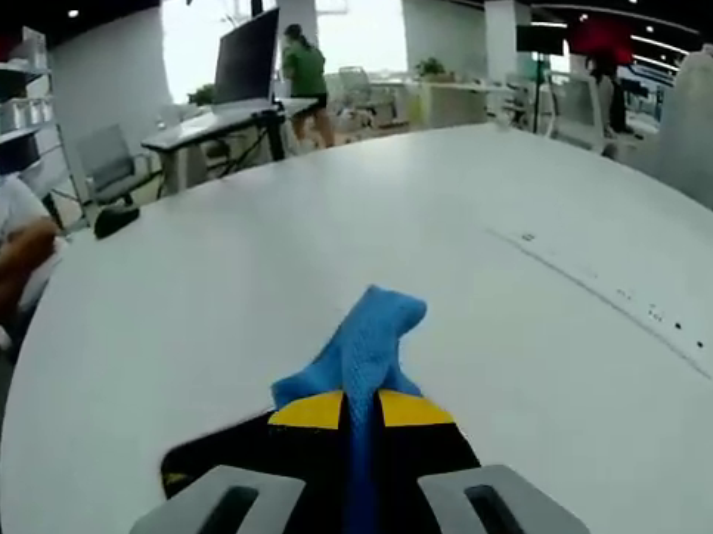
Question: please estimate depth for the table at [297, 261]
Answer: Looks like 12.0 inches.

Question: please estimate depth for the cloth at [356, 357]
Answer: Looks like 4.6 inches.

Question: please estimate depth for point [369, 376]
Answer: Looks like 4.3 inches.

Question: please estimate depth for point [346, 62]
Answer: Looks like 161.7 inches.

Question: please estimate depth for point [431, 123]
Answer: Looks like 131.0 inches.

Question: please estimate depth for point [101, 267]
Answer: Looks like 12.9 inches.

